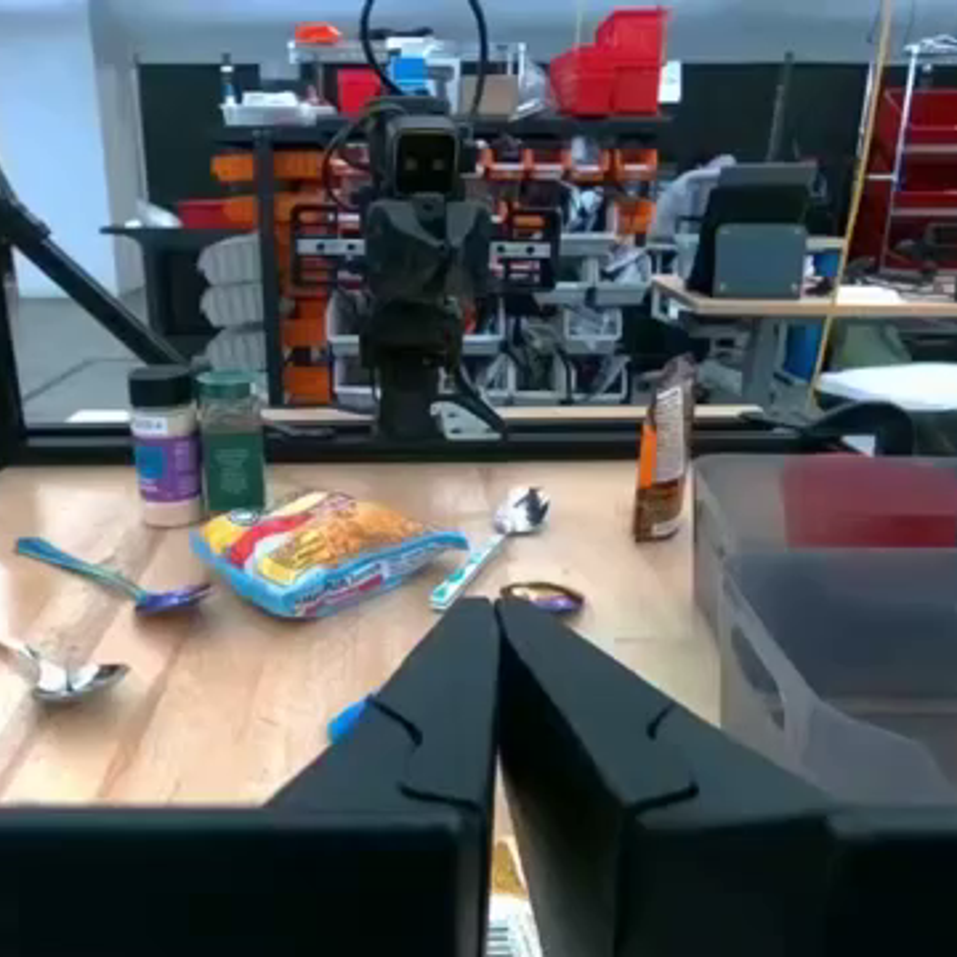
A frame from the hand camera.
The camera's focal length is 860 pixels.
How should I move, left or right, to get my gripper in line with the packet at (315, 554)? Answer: Left.
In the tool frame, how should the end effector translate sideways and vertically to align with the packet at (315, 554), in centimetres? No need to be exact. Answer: Left 6 cm; down 16 cm.
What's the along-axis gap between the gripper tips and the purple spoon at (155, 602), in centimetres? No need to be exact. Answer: About 34 cm.
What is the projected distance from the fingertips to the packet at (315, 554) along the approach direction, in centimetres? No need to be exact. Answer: About 35 cm.
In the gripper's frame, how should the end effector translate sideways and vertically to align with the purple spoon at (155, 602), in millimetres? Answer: Left 155 mm; down 181 mm.
